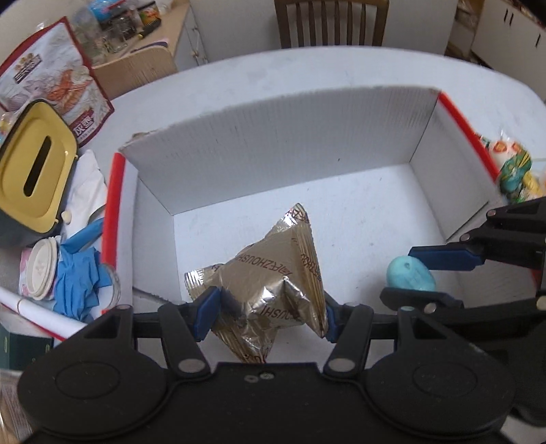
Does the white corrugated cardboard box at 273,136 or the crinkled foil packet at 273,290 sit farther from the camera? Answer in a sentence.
Measured from the camera, the farther of the white corrugated cardboard box at 273,136 and the crinkled foil packet at 273,290 is the white corrugated cardboard box.
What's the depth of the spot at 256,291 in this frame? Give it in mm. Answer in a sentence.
The range from the camera to the spot at 256,291 is 119 millimeters.
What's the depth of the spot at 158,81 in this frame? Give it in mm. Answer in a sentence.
The camera sees the spot at 158,81 at a depth of 348 millimeters.
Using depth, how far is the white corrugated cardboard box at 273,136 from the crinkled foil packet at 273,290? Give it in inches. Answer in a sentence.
In the real scene, the white corrugated cardboard box at 273,136 and the crinkled foil packet at 273,290 are separated by 4.6 inches, point to point.
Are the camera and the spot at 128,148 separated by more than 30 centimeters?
No
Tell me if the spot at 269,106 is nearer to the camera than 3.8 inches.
No
